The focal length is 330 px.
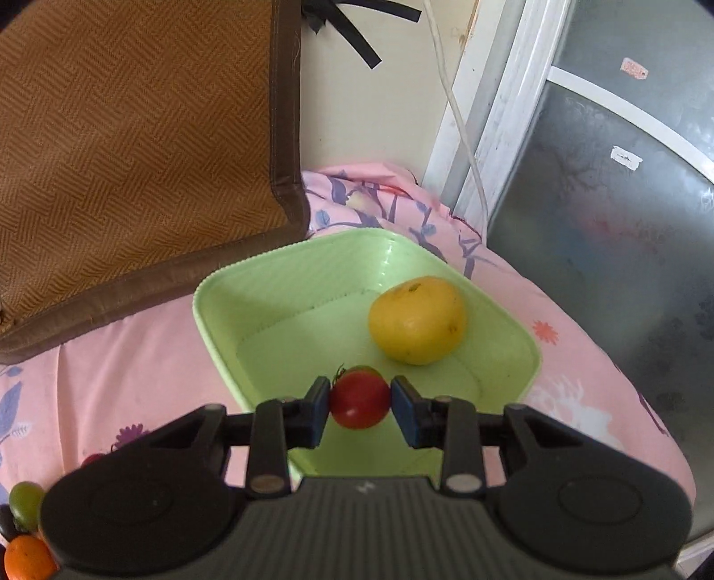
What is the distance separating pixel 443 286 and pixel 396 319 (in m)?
0.035

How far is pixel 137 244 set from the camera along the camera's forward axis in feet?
0.815

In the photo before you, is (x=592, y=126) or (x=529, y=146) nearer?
(x=592, y=126)

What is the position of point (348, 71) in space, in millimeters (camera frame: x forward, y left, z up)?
(302, 19, 262)

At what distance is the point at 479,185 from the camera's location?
38.1cm

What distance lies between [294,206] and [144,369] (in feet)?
0.719

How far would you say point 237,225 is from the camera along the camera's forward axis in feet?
0.968

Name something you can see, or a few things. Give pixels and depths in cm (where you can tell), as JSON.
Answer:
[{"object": "orange", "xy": [27, 558]}, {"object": "light green basin", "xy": [214, 312], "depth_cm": 18.2}, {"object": "small red tomato", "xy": [360, 404], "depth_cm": 13.9}, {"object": "glass door", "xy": [603, 223]}, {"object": "brown woven mat", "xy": [134, 156], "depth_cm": 20.9}, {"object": "green tomato", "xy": [25, 509]}]

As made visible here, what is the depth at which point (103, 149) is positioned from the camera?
7.30 inches

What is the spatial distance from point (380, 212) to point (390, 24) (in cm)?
24.0

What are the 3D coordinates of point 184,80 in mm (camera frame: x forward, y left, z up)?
(195, 148, 185)

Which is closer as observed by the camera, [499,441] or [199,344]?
[499,441]

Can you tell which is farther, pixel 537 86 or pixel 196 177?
pixel 537 86

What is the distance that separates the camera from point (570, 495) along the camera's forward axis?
49mm

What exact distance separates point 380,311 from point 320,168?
24.3cm

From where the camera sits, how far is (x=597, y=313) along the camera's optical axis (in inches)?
14.78

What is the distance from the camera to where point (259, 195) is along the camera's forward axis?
317 millimetres

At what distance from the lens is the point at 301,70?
0.890 feet
